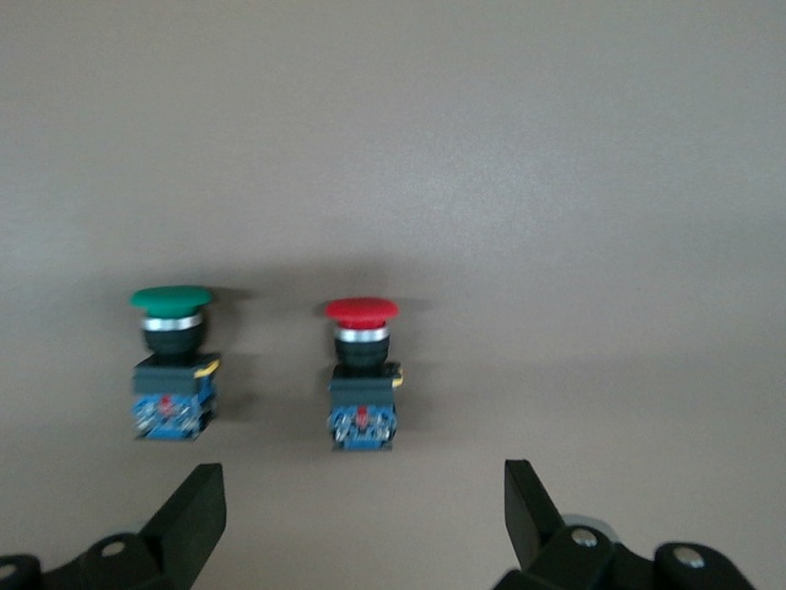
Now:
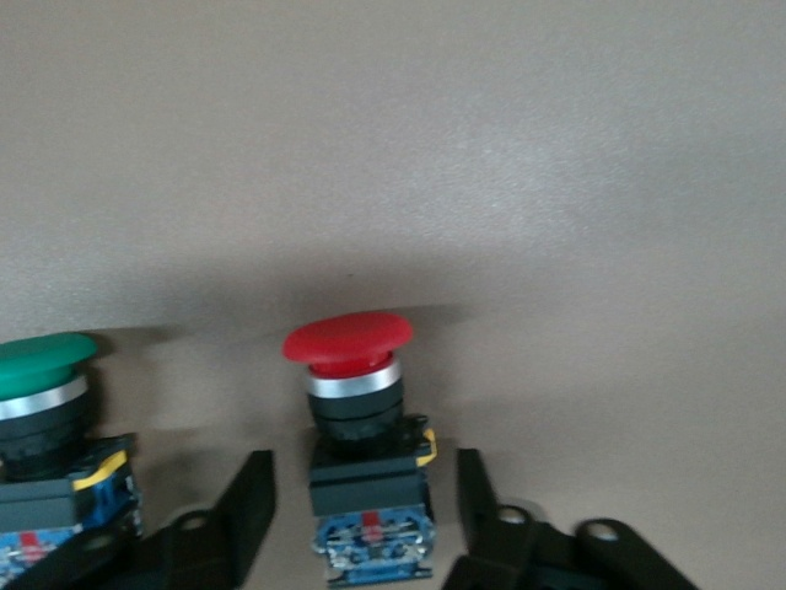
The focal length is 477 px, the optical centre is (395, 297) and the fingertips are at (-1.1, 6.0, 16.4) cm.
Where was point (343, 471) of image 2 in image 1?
[349, 383]
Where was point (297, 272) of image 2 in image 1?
[334, 268]
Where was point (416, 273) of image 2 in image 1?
[404, 278]
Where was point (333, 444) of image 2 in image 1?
[345, 367]
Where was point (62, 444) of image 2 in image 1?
[186, 350]
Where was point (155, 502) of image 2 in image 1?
[227, 396]
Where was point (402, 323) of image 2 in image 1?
[393, 306]
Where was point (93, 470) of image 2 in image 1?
[205, 367]
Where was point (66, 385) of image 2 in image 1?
[192, 317]
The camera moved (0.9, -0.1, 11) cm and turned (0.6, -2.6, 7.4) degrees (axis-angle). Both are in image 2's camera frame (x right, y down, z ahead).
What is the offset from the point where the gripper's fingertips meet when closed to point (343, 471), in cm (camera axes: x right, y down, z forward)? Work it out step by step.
Match in image 1: (349, 383)
Lens distortion: small
Corrected for the turn = (349, 383) rotated by (-0.6, 2.6, -7.4) degrees = (382, 392)
Shift in y = 392 - 471 = -79 px
Pixels from centre = 392 - 297 = 95 px
Depth = (focal length * move down - pixels from centre * move ahead) / shift = (477 * (-0.1) - 95 * 11) / (-79) = (-47.7 - 1045) / (-79) = -1092.7 / (-79) = 13.8 cm
Right of the camera = (x - centre x) * depth / focal length = (343 - 395) * 13.8 / 477 = -1.5 cm
Down from the camera = (y - centre y) * depth / focal length = (471 - 297) * 13.8 / 477 = 5.0 cm
From the fingertips = (right, down, depth) - fingertips = (-1.5, 5.0, 13.8) - (-1.1, 6.0, 16.4) = (-0.4, -1.0, -2.6) cm
Between the fingers? maybe
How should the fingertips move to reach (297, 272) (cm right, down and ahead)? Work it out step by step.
Match in image 1: (334, 268)
Lens distortion: small
Corrected for the turn = (334, 268) rotated by (-0.6, 2.6, -7.4) degrees = (353, 280)
Shift in x = 353 - 297 = 56 px
Pixels from centre = 353 - 395 = -42 px
Depth = (focal length * move right - pixels from centre * move ahead) / shift = (477 * 0.9 - (-42) * 11) / 56 = (429.3 - (-462)) / 56 = 891.3 / 56 = 15.9 cm
Right of the camera = (x - centre x) * depth / focal length = (297 - 395) * 15.9 / 477 = -3.3 cm
Down from the camera = (y - centre y) * depth / focal length = (272 - 297) * 15.9 / 477 = -0.8 cm
From the fingertips = (right, down, depth) - fingertips = (-3.3, -0.8, 15.9) - (-1.1, 6.0, 16.4) = (-2.2, -6.8, -0.5) cm
Between the fingers? no
